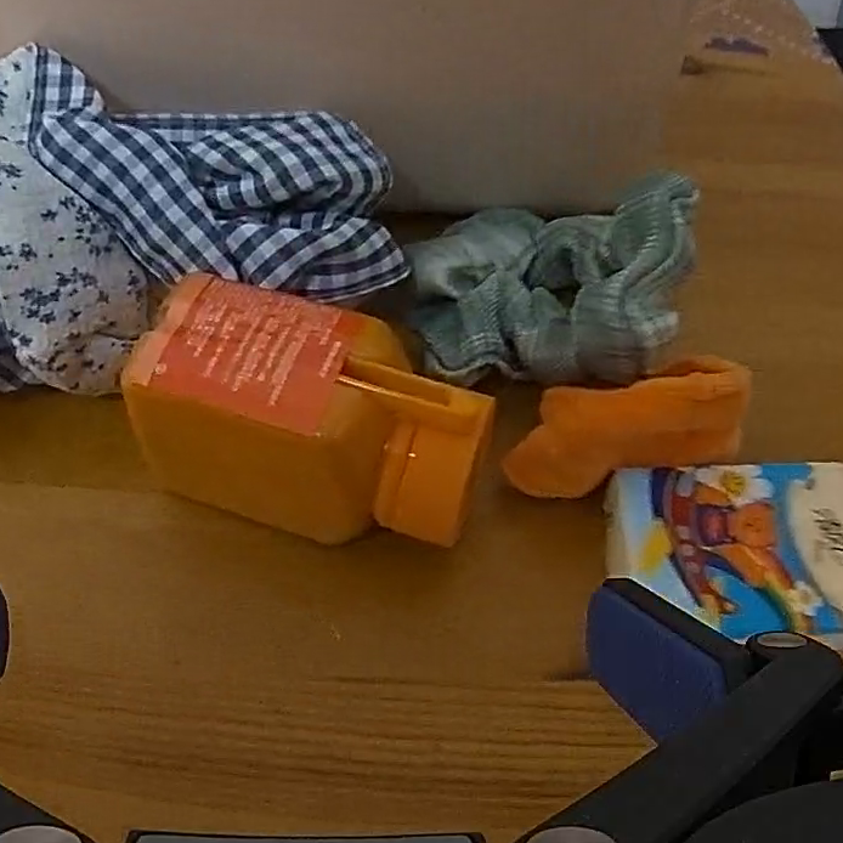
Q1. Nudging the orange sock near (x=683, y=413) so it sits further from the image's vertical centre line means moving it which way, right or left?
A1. Right

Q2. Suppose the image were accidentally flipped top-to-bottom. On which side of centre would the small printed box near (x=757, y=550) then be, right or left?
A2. Right

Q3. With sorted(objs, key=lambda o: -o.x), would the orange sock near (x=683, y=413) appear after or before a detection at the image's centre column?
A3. Before

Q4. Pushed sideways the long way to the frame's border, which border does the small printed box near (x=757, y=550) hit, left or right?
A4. Left

